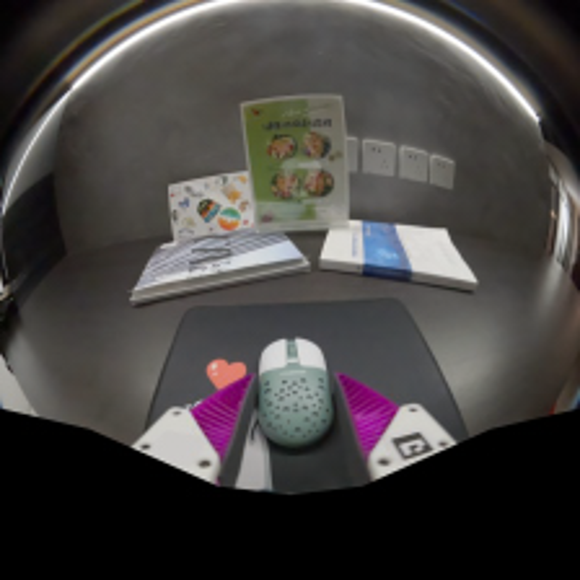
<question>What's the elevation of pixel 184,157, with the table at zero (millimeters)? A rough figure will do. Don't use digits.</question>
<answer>Two hundred fifteen millimetres</answer>
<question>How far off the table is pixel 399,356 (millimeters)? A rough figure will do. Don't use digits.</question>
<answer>Zero millimetres</answer>
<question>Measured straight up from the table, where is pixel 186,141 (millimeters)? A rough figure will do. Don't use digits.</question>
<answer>Two hundred fifty-nine millimetres</answer>
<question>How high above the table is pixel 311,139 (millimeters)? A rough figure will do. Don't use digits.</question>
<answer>Two hundred twenty-two millimetres</answer>
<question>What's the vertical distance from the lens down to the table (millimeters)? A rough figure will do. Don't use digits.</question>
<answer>One hundred eighty-nine millimetres</answer>
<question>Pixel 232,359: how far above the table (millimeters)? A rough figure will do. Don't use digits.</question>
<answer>Zero millimetres</answer>
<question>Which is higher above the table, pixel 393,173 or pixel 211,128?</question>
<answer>Pixel 211,128</answer>
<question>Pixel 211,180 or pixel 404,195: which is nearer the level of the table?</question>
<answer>Pixel 404,195</answer>
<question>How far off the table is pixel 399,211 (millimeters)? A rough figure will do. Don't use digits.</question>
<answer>Fifty-one millimetres</answer>
